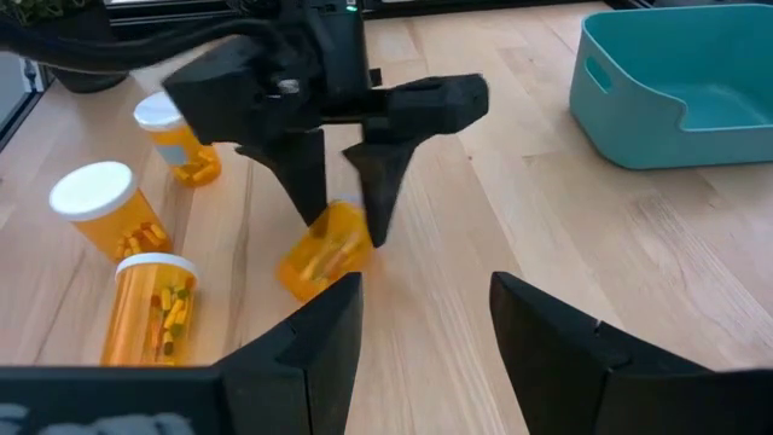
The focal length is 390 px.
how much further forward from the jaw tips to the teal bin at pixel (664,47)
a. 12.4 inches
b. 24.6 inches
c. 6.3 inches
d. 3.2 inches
a
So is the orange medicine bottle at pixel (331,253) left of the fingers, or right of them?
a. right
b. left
b
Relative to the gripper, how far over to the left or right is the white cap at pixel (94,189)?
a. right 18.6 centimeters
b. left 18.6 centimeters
b
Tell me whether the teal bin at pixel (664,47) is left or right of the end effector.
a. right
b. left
a
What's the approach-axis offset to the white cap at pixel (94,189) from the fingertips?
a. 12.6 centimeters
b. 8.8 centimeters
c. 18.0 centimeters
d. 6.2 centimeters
a
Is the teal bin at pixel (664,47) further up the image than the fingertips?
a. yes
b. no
a
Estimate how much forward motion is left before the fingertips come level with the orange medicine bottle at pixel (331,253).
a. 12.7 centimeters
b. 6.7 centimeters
a
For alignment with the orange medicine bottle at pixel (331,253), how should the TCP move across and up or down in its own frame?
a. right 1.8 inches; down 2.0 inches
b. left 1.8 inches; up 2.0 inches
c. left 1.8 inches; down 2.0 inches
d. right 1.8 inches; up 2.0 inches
c
